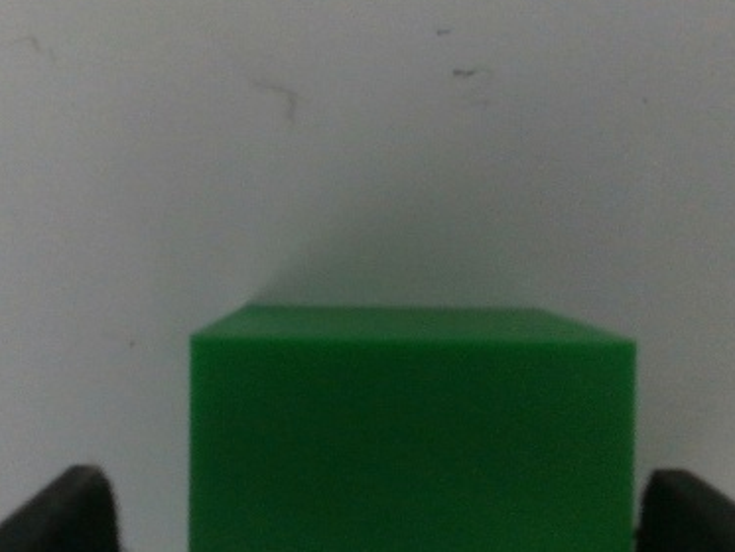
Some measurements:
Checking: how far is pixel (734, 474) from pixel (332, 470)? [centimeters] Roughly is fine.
I'd say 9cm.
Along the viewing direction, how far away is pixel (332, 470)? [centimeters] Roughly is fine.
Looks like 11cm.
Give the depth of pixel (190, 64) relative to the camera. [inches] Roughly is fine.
About 6in from the camera.
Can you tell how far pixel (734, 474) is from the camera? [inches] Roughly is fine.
7in, roughly.
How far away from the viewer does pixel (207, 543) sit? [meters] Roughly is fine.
Looks like 0.11m.
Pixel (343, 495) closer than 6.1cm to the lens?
nope
